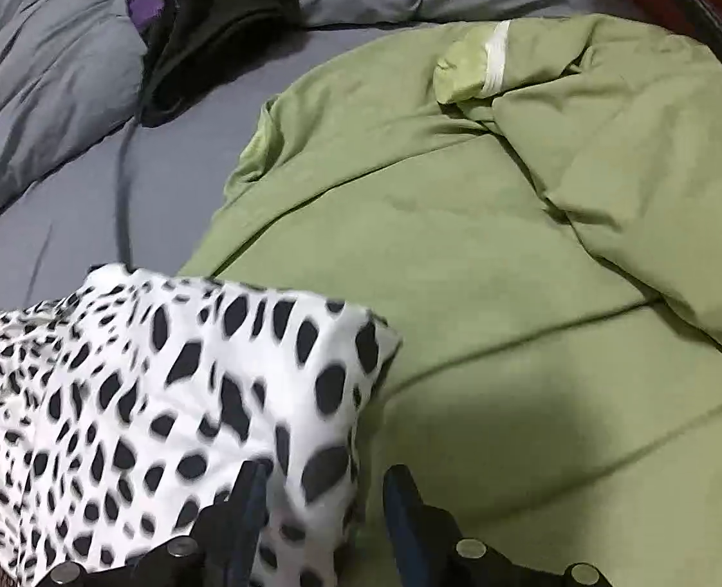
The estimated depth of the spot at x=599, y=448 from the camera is 4.6 inches.
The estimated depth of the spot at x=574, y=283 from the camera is 5.7 inches.
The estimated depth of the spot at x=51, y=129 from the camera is 12.3 inches.
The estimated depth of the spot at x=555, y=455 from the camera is 4.8 inches.
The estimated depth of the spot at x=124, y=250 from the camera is 10.4 inches.
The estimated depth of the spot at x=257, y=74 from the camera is 13.0 inches.
